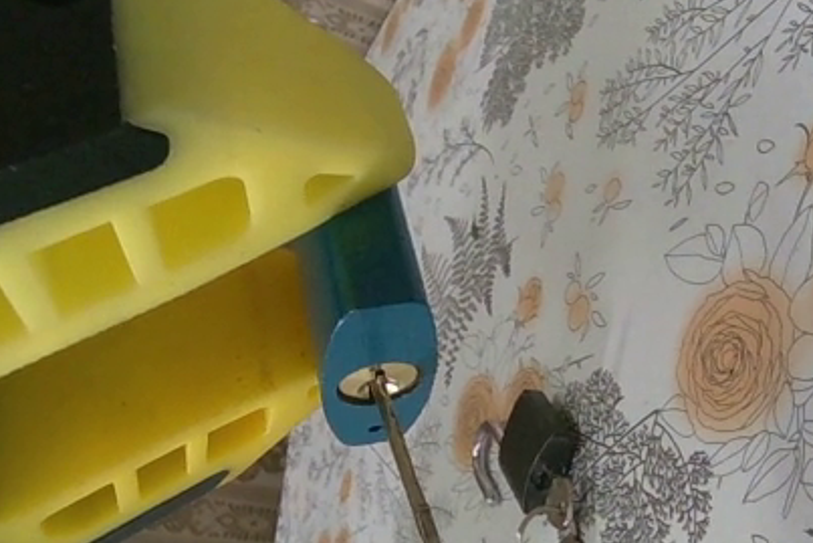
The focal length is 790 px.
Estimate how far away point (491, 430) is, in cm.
29.6
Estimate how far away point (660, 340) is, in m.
0.224
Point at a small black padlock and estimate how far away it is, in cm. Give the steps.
Location: (539, 443)
Edges: (506, 481), (562, 411)
Apparent size = sqrt((562 - 506)^2 + (481 - 411)^2) = 90 px
Actual size: about 3.0 cm
Depth = focal length * actual size / apparent size = 790 * 3.0 / 90 = 26.3 cm
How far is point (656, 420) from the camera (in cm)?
21.8
